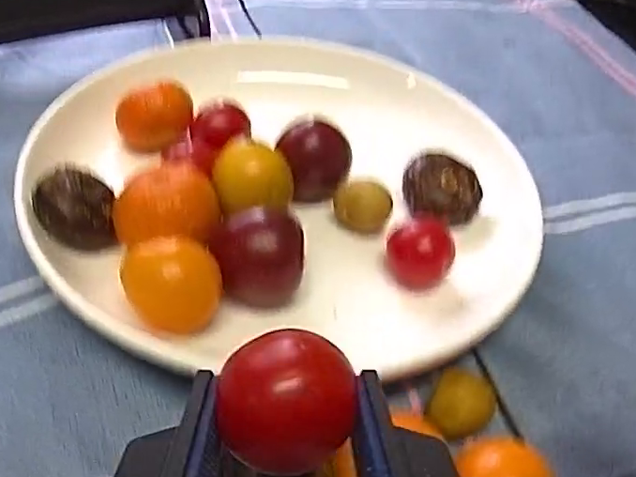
For a two-finger grasp, how wide is the red tomato? Give it in cm.
2.6 cm
In this image, which is closer: the white plate or the red tomato?
a. the white plate b. the red tomato
b
distance from the white plate at (466, 123) to the red tomato at (285, 400)?
a. 18.2 cm b. 38.2 cm c. 12.6 cm d. 26.3 cm
d
